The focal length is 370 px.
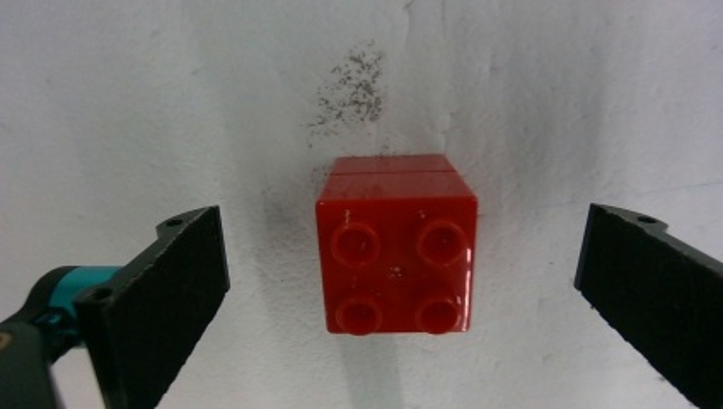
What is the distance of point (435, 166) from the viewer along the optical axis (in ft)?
0.270

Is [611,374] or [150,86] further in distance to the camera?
[611,374]

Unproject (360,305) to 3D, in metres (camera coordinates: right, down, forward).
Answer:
(0.000, 0.021, 0.075)

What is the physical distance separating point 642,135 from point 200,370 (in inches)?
6.62

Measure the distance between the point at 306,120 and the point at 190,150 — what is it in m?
0.037

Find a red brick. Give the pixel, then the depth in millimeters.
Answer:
[396, 246], 71 millimeters

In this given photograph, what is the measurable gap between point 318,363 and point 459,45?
0.117 m

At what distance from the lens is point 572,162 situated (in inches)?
4.22

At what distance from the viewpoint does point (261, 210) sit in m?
0.116

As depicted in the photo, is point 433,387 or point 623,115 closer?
point 623,115

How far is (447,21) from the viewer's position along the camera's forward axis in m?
0.095

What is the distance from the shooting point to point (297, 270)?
0.124 metres

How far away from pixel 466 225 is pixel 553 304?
0.254 feet

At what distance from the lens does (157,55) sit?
0.331 feet

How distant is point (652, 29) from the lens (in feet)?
0.308

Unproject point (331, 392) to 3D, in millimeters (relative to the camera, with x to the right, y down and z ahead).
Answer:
(-11, 73, 143)

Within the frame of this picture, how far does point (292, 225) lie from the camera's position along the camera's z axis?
0.387 feet

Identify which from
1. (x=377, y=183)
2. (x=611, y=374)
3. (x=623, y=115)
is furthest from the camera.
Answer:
(x=611, y=374)
